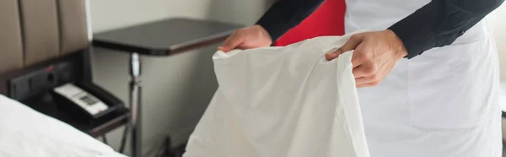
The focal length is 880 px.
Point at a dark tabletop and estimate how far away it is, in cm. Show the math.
Position in the image: (165, 35)
Endpoints: (93, 42), (239, 27)
Size in pixels = sqrt((239 - 93)^2 + (42 - 27)^2) = 147 px
Real size ≈ 45.7 cm
Depth = focal length * real size / size in pixels = 880 * 45.7 / 147 = 273.6 cm
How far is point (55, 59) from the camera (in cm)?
248.2
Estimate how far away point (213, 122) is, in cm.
208.4
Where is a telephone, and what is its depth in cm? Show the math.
Position in the image: (85, 101)
Endpoints: (51, 94), (122, 107)
Size in pixels = sqrt((122 - 51)^2 + (107 - 94)^2) = 72 px
Real size ≈ 20.1 cm
Depth = focal length * real size / size in pixels = 880 * 20.1 / 72 = 245.7 cm
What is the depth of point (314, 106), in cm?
183.0
